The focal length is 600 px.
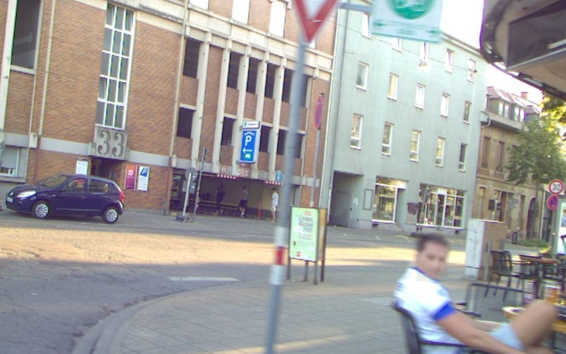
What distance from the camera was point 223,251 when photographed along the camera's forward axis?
14705 mm

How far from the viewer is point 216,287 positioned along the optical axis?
962 centimetres

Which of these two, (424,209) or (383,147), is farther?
(424,209)

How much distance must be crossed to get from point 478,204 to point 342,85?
19.0 meters

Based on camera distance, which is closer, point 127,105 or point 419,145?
point 127,105

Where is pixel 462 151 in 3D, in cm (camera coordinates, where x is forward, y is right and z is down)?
(4662, 1304, -175)

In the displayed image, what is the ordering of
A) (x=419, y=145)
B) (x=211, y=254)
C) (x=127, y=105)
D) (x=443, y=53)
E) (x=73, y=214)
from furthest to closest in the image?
(x=419, y=145)
(x=127, y=105)
(x=73, y=214)
(x=211, y=254)
(x=443, y=53)

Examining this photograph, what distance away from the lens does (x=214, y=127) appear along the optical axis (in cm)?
2914

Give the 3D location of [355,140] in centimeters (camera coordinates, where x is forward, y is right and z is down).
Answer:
(3707, 421, -212)

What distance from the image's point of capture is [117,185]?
25.2 metres

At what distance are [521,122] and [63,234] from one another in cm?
4888

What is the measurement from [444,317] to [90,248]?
9376mm

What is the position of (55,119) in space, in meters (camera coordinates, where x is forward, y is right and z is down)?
(22.84, -8.98, -2.20)

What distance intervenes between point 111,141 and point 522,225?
4166cm

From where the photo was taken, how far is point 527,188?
55.2m

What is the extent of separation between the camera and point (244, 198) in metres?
33.9

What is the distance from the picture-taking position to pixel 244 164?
100ft

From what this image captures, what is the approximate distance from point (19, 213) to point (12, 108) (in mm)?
4570

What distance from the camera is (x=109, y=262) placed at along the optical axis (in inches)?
405

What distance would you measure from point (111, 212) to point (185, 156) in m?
8.10

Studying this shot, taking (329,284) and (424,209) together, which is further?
(424,209)

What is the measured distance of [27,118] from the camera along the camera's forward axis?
22.2 meters

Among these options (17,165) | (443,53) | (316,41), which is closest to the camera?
(316,41)
